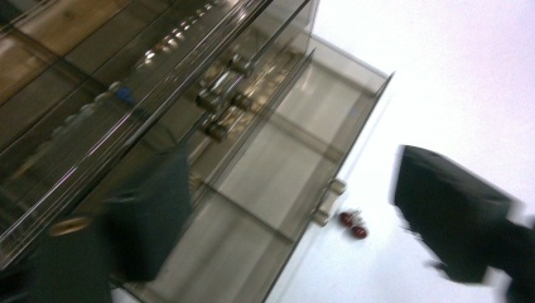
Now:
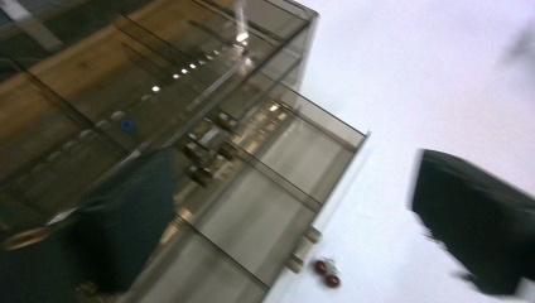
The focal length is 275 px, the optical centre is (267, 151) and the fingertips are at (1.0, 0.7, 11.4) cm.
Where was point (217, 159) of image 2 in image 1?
[231, 111]
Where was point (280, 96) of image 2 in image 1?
[290, 40]
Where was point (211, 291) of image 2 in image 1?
[235, 249]
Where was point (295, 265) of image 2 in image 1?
[321, 219]
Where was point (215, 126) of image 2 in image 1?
[227, 70]
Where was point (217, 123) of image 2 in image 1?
[230, 65]
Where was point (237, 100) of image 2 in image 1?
[250, 41]
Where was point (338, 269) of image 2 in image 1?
[365, 220]
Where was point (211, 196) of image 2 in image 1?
[226, 153]
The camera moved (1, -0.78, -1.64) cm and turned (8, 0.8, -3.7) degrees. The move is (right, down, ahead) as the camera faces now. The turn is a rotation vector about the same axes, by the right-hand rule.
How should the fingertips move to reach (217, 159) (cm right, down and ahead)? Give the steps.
Same point in image 1: (231, 111)
Lens distortion: small
Without the rotation = (231, 111) rotated by (-8, -0.8, 3.7) degrees = (229, 147)
Parallax in x = 229 − 217 = 12 px
Pixels from centre = 229 − 267 = -38 px
Depth = (focal length × move right − pixels from centre × move ahead) ÷ parallax = (275 × 1 − (-38) × (-1.64)) ÷ 12 = (275 − 62.32) ÷ 12 = 212.68 ÷ 12 = 17.7 cm
Right of the camera = (x − centre x) × depth ÷ focal length = (217 − 267) × 17.7 ÷ 275 = -3.2 cm
Down from the camera = (y − centre y) × depth ÷ focal length = (159 − 151) × 17.7 ÷ 275 = 0.5 cm
From the fingertips = (right, down, depth) − fingertips = (-3.2, 0.5, 17.7) − (1.0, 0.7, 11.4) = (-4.2, -0.2, 6.3) cm
If I closed now, would that point be between the fingertips? no
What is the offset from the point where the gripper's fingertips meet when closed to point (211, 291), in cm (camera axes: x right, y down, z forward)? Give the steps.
Same point in image 1: (235, 249)
Lens distortion: small
Without the rotation = (235, 249) rotated by (-8, -0.8, 3.7) degrees = (221, 292)
Parallax in x = 221 − 211 = 10 px
Pixels from centre = 221 − 267 = -46 px
Depth = (focal length × move right − pixels from centre × move ahead) ÷ parallax = (275 × 1 − (-46) × (-1.64)) ÷ 10 = (275 − 75.44) ÷ 10 = 199.56 ÷ 10 = 20.0 cm
Right of the camera = (x − centre x) × depth ÷ focal length = (211 − 267) × 20.0 ÷ 275 = -4.1 cm
Down from the camera = (y − centre y) × depth ÷ focal length = (291 − 151) × 20.0 ÷ 275 = 10.2 cm
From the fingertips = (right, down, depth) − fingertips = (-4.1, 10.2, 20.0) − (1.0, 0.7, 11.4) = (-5.1, 9.5, 8.6) cm
If I closed now, would that point be between the fingertips? no
